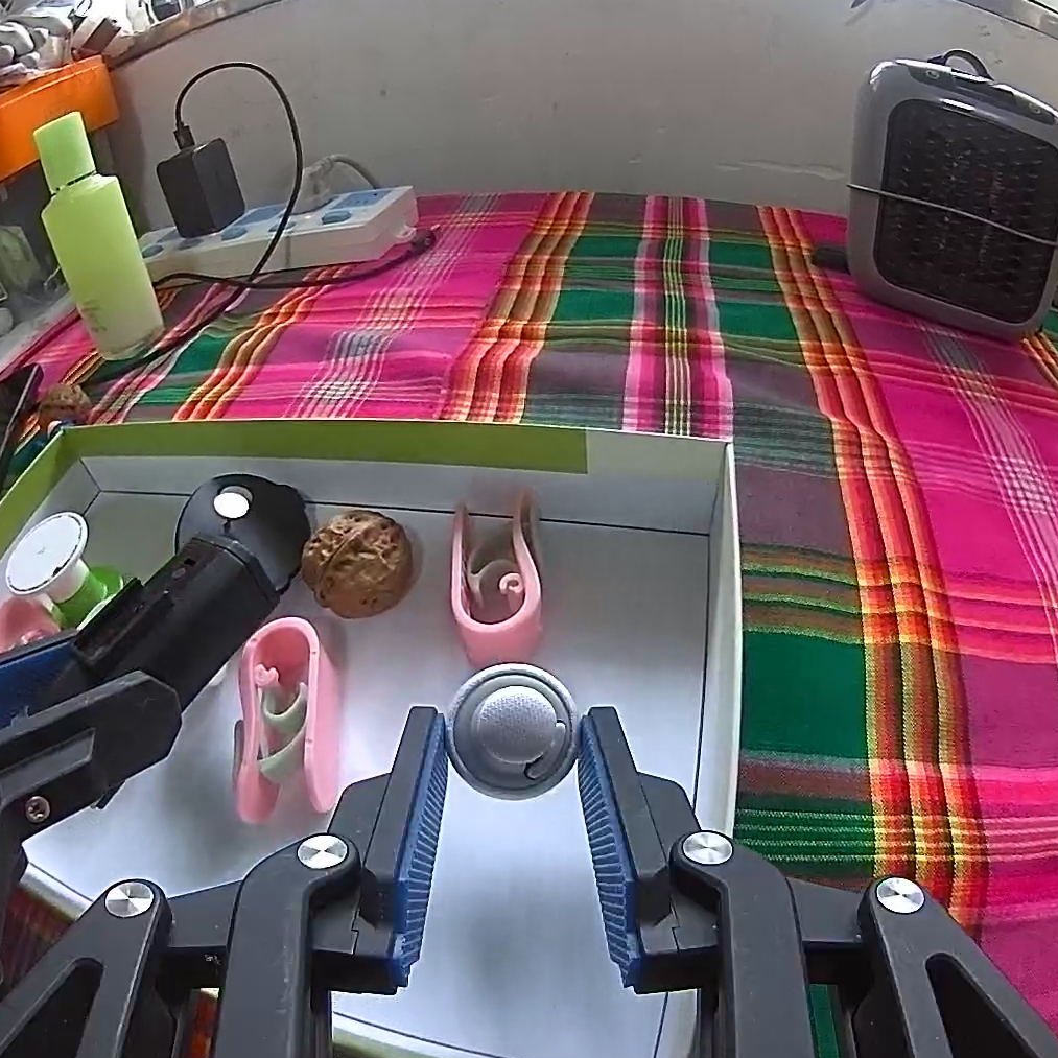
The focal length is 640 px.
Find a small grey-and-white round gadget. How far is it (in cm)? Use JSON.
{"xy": [512, 722], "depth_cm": 11.5}
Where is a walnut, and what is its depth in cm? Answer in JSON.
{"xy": [355, 561], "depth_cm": 15.8}
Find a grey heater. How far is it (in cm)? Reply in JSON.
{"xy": [965, 170], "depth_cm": 19.1}
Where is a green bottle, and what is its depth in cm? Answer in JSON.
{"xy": [89, 227], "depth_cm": 25.9}
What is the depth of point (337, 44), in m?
0.392
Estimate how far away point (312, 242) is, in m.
0.341
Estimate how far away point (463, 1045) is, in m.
0.102
